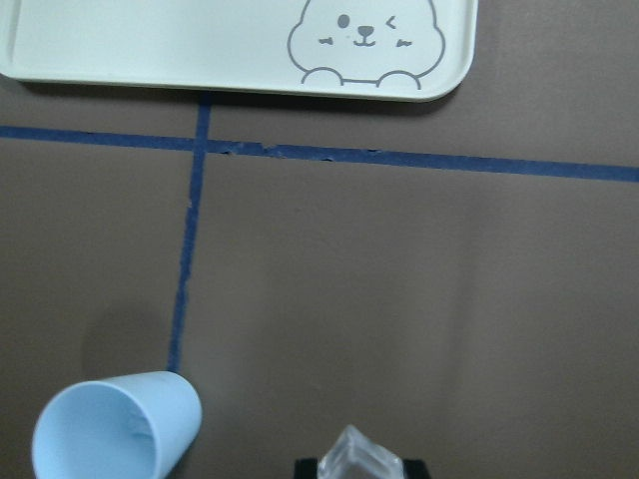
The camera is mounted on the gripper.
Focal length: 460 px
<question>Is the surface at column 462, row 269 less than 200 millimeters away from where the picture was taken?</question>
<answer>No</answer>
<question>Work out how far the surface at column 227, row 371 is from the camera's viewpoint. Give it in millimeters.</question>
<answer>331 millimeters</answer>
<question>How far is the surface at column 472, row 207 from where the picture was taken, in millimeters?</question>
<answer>313 millimeters</answer>
